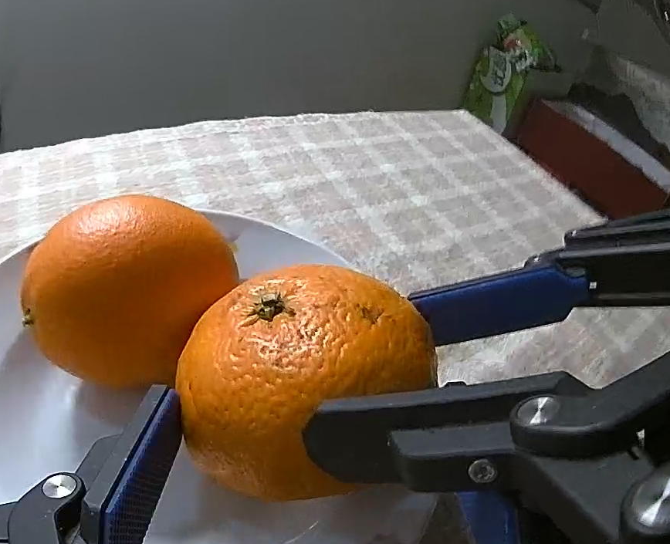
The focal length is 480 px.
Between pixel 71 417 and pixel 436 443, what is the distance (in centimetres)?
13.4

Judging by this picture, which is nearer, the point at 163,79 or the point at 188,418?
the point at 188,418

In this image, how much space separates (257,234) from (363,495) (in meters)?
0.117

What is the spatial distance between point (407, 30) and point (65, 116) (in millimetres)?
536

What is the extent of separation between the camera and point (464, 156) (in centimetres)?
37.8

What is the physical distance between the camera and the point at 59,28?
16.82 inches

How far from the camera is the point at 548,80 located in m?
0.795

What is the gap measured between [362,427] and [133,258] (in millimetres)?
85

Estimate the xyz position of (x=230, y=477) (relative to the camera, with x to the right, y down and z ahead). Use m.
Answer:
(-0.025, 0.050, 0.106)

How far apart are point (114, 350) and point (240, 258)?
0.080m

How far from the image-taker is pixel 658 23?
97 millimetres

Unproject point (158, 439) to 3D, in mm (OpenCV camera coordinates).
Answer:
(-39, 37, 95)

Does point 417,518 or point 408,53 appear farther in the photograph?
point 408,53

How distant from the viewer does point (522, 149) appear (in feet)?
2.786

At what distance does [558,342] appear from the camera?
0.234 meters

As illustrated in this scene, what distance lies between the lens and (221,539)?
0.422 feet

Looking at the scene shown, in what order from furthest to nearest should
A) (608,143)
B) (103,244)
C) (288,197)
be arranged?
(608,143) → (288,197) → (103,244)

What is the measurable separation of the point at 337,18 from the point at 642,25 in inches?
32.66

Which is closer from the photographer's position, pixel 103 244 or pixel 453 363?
pixel 103 244

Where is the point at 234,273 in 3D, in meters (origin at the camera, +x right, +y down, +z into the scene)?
(-0.035, 0.001, 0.162)

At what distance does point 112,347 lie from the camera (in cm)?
12.7

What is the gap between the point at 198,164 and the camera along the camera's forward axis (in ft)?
0.941

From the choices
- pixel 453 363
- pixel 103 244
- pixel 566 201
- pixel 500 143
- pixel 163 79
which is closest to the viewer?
pixel 103 244
